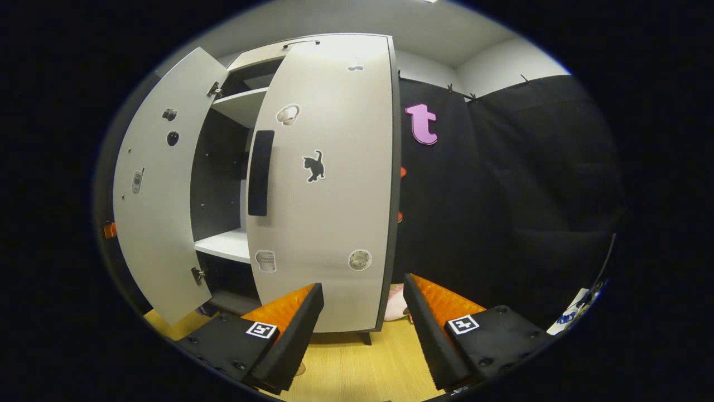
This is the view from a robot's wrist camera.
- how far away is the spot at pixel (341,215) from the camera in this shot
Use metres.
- Roughly 0.291m.
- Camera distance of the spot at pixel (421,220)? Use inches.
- That's 33.4in.
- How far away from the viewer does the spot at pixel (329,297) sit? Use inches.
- It's 11.9in away.
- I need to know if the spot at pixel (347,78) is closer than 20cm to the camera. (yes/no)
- no
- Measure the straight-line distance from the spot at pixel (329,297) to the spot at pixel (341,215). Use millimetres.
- 188mm
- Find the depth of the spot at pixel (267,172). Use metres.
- The spot at pixel (267,172) sits about 0.223m away.
